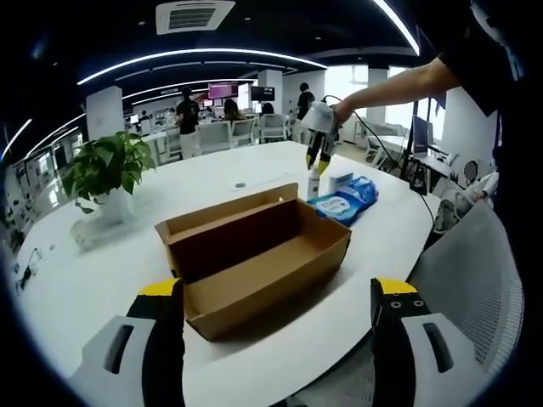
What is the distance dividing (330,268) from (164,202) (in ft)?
1.88

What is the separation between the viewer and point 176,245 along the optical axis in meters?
0.27

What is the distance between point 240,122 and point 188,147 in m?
0.88

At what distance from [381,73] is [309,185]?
17.897 ft

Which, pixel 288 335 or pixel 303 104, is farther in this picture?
pixel 303 104

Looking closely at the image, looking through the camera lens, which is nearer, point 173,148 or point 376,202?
point 376,202

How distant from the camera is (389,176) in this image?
76.1 cm

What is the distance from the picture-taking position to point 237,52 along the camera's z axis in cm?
339.5

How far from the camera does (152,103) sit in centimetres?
458.1

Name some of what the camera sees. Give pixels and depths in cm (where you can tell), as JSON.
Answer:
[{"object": "brown cardboard shoe box", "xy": [256, 254], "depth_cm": 36.8}, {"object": "potted green plant", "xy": [106, 170]}, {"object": "small clear bottle", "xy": [313, 183]}, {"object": "grey mesh chair", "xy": [476, 272]}]

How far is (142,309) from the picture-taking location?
6.2 centimetres

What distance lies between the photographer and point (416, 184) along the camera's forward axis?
0.63 metres

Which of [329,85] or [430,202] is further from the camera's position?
[329,85]

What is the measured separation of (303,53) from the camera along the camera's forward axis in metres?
4.01

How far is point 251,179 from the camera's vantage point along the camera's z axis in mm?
707

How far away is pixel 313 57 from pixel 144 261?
6067 millimetres

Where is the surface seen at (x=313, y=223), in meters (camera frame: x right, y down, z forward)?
(0.088, 0.043, 0.370)

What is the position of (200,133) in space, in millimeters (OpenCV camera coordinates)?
(-898, -875, 2027)
